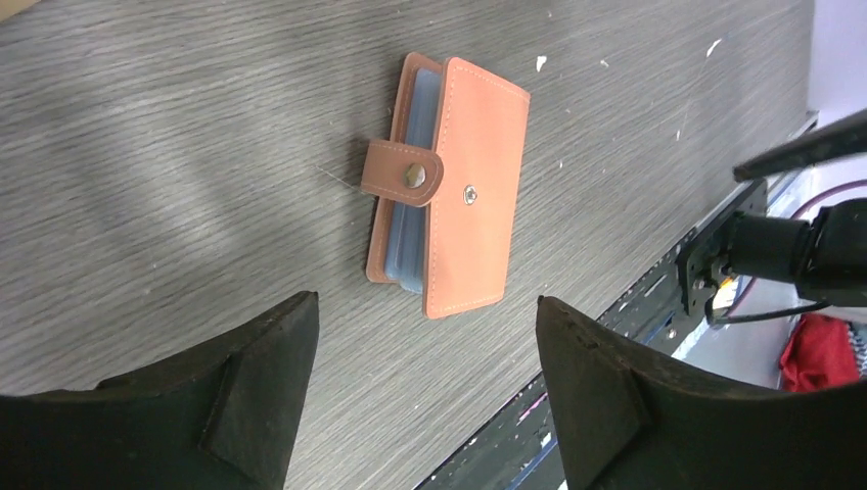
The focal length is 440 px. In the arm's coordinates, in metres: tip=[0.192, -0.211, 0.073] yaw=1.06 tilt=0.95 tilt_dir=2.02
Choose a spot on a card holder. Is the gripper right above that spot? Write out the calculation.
Card holder: at (450, 181)
Going straight down, the gripper lands at: (342, 272)
Error right in the image: about 0.029 m
Error up in the image: about 0.040 m
Image right, in the arm's axes = (cos(yaw), sin(yaw)) = (cos(1.06), sin(1.06)) = (0.489, 0.872)
Image up, in the arm's axes = (-sin(yaw), cos(yaw)) = (-0.872, 0.489)
Move = error right * image right + error up * image up = 0.029 * (0.489, 0.872) + 0.040 * (-0.872, 0.489) = (-0.021, 0.045) m
Goal = tip + move = (0.192, -0.211) + (-0.021, 0.045) = (0.171, -0.166) m
Length of the move = sqrt((-0.021)^2 + 0.045^2) = 0.050 m
Lined up (within 0.02 m)? 0.050 >= 0.02, so no
